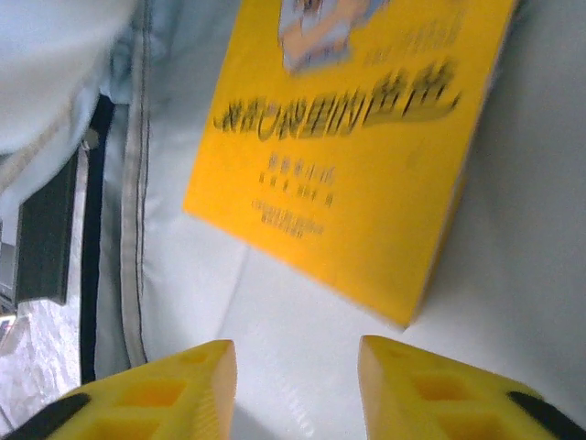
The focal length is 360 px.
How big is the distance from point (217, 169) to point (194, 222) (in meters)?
0.042

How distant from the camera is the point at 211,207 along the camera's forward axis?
187 mm

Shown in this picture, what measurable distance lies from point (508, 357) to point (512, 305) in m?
0.017

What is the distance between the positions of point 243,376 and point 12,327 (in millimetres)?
411

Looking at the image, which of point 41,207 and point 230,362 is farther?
point 41,207

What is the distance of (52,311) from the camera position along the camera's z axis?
1.231ft

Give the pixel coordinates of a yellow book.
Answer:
[357,138]

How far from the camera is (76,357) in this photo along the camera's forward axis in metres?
0.338

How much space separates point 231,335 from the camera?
19.4cm

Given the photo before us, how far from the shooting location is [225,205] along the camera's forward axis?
0.586 feet

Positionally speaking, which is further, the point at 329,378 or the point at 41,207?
the point at 41,207

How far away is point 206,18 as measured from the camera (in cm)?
21.9

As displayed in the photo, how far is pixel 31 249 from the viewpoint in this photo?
33.6 centimetres

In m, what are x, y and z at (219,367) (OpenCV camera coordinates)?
(-0.016, 0.032, 0.078)

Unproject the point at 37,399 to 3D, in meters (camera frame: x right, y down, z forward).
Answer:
(-0.280, 0.194, 0.385)

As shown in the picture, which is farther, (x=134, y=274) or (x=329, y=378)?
(x=134, y=274)

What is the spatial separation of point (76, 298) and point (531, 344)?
372 mm

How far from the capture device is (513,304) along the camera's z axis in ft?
0.368
